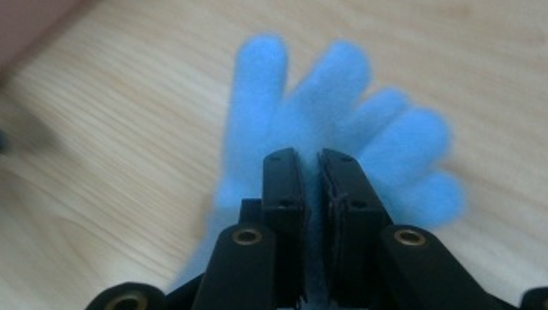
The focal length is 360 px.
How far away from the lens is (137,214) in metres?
0.175

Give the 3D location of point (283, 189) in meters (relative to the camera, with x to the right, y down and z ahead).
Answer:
(0.002, 0.008, 0.088)

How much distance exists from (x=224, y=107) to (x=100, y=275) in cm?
10.3

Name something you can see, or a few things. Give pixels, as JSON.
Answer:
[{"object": "blue glove", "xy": [352, 90]}]

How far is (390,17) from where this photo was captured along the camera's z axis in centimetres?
21.5

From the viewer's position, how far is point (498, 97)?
185 mm

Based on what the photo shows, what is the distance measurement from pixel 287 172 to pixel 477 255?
0.352 ft

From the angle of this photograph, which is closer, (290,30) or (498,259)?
(498,259)

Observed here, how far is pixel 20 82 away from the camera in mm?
219

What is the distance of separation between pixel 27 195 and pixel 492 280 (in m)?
0.224

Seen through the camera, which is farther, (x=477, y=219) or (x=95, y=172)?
(x=95, y=172)

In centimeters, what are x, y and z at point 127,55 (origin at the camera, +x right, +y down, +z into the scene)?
(-8.9, -6.0, 22.1)

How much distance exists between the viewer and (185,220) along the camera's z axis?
0.563 feet

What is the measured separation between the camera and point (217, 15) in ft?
0.748

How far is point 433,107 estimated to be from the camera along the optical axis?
18.6 cm

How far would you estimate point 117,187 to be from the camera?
182 mm

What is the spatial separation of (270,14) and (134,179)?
0.127 metres

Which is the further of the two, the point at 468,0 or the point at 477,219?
the point at 468,0
